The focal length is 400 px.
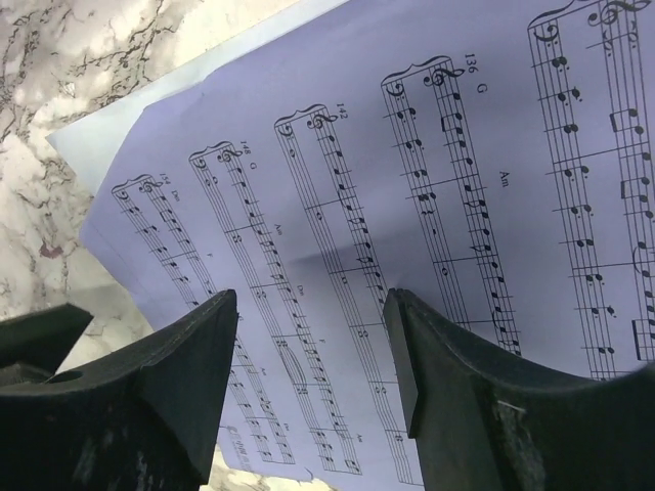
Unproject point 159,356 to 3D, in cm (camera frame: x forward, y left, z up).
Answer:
(8.7, 3.7, -2.3)

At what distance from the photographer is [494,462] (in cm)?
6.2

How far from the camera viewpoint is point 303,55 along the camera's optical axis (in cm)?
12.9

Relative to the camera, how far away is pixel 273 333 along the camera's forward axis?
0.187 m

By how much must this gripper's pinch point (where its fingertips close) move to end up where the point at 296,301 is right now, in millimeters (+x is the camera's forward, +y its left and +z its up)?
(24, 9, -3)

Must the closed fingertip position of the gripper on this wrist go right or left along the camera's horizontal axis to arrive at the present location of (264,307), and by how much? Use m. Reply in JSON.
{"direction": "left", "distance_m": 0.024}

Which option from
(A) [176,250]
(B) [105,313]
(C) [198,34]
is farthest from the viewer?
(B) [105,313]

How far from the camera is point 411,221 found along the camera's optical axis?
0.137m

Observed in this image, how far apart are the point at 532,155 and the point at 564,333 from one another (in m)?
0.060

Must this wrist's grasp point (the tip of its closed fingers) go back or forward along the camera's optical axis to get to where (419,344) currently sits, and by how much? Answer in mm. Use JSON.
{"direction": "back", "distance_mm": 43}

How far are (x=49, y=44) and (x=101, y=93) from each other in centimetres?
3.5

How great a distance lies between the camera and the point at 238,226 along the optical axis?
16.8cm

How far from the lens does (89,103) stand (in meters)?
0.184

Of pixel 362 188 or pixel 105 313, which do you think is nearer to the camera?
pixel 362 188

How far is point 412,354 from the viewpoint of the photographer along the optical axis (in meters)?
0.113

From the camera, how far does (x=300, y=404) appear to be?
7.82 inches

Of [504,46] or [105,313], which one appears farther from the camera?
[105,313]

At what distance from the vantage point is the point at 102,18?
0.163 meters

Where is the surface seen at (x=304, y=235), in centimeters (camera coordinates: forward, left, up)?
(15.7, 1.0, 0.5)

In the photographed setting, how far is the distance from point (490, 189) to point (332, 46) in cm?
6.6

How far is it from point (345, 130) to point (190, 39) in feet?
0.234

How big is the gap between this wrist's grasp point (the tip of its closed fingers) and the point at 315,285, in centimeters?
1.7

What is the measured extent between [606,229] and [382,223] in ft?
0.219

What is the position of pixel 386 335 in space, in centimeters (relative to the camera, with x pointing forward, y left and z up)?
(16.0, -2.2, -3.5)

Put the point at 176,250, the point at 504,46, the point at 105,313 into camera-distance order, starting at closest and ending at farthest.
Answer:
the point at 504,46
the point at 176,250
the point at 105,313

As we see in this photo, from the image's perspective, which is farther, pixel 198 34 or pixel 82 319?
pixel 82 319

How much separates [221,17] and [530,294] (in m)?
0.142
